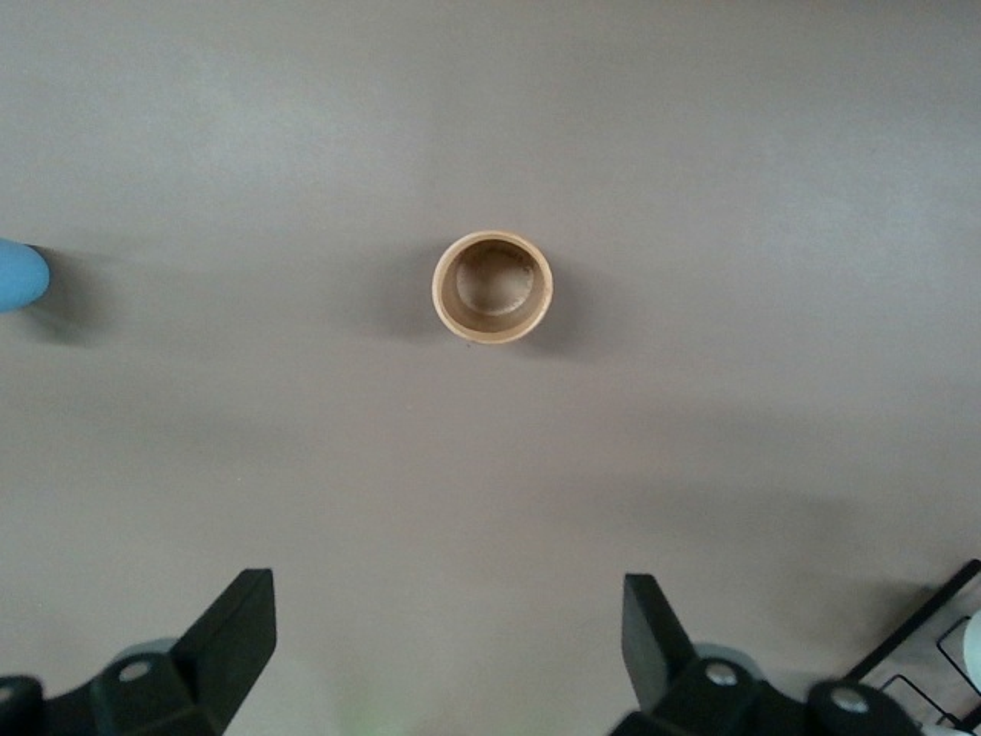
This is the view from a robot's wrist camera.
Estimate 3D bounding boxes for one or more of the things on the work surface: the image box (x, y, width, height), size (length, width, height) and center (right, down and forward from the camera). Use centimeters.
1. wooden cup: [432, 230, 121, 115], [8.3, 7.8, 11.8], [0.4, -6.9, 47.8] cm

